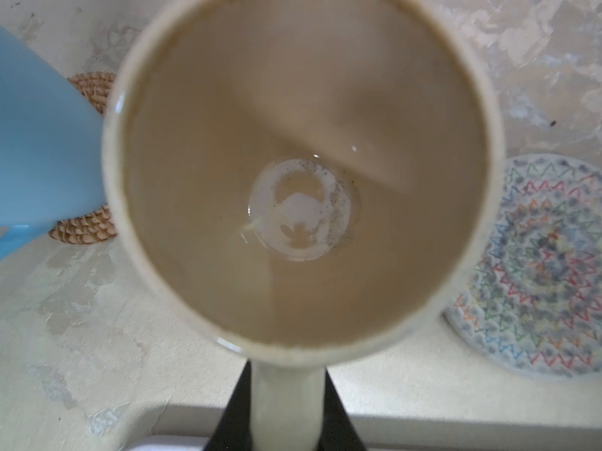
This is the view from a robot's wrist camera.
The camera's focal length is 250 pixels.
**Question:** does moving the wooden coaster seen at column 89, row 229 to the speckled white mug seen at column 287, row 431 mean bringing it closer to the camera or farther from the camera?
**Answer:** Closer

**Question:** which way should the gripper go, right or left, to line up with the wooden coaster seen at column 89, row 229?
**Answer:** Left

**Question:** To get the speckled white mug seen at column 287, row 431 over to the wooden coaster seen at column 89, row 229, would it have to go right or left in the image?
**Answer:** Left

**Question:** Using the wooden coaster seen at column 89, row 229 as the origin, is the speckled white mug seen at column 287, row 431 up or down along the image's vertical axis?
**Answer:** Down

